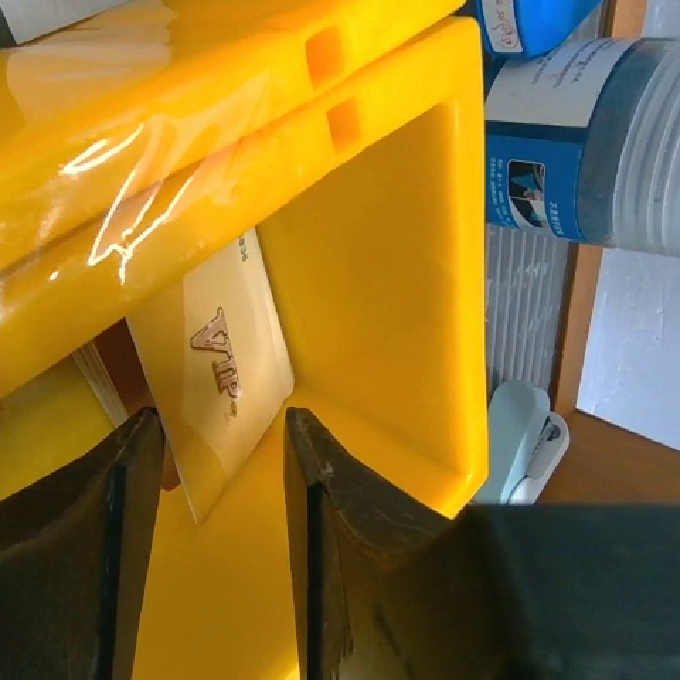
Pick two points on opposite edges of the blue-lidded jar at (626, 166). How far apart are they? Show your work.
True size: about 6.1 cm
Edges: (626, 41), (626, 248)
Apparent size = 248 - 41 = 207 px
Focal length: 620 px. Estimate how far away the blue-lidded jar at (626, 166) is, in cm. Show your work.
Depth = focal length * true size / apparent size = 620 * 6.1 / 207 = 18.3 cm
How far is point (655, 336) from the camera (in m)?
0.40
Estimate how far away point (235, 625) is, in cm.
14.3
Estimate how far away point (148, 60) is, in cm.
7.4
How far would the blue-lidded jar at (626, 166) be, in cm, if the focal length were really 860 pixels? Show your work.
Depth = focal length * true size / apparent size = 860 * 6.1 / 207 = 25.3 cm
